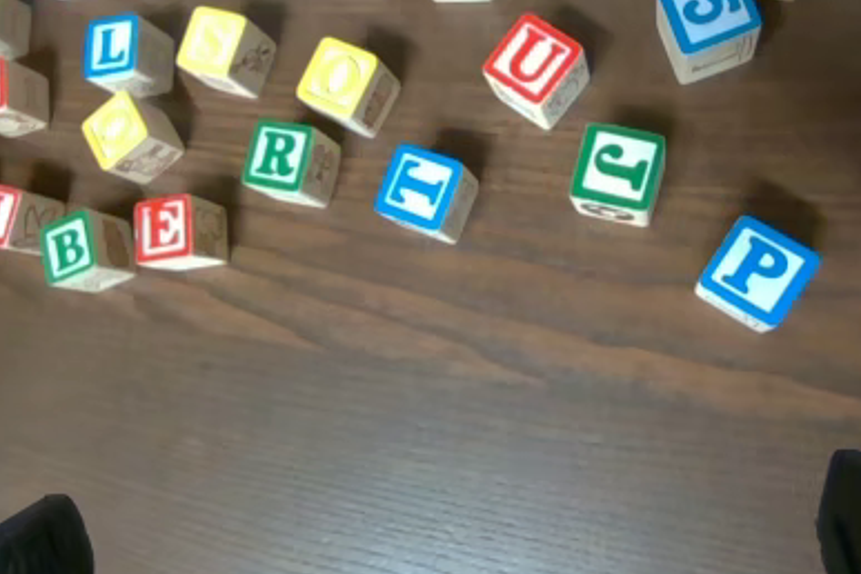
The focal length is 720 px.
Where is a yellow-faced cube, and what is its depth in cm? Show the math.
Pixel: (350, 87)
Endpoints: (309, 65), (390, 106)
Apparent size = √((390 - 309)² + (106 - 65)²) = 91 px
Physical size ≈ 4.0 cm
Distance from the camera = focal length · physical size / apparent size = 720 · 4.0 / 91 = 31.6 cm
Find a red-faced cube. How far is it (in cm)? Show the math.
Pixel: (181, 221)
Endpoints: (134, 231), (225, 231)
Apparent size = 225 - 134 = 91 px
Physical size ≈ 4.1 cm
Distance from the camera = focal length · physical size / apparent size = 720 · 4.1 / 91 = 32.4 cm
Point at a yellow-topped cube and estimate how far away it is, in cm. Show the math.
Pixel: (225, 52)
Endpoints: (186, 37), (272, 66)
Apparent size = √((272 - 186)² + (66 - 37)²) = 91 px
Physical size ≈ 4.2 cm
Distance from the camera = focal length · physical size / apparent size = 720 · 4.2 / 91 = 33.2 cm
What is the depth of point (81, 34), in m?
0.40
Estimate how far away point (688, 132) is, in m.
0.29
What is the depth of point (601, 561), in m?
0.28
